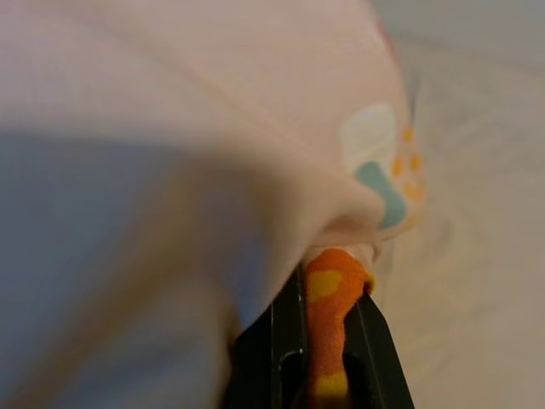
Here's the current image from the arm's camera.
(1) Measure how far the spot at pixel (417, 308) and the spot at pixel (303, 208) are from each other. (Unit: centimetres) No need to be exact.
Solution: 28 cm or so.
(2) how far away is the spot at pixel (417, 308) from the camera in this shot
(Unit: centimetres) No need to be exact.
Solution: About 30 cm from the camera.
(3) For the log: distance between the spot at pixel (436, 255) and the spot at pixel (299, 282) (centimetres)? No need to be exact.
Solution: approx 32 cm
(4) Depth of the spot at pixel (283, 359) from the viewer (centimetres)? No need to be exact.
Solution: It's 6 cm away.
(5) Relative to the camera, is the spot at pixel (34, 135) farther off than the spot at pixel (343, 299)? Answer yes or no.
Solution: Yes
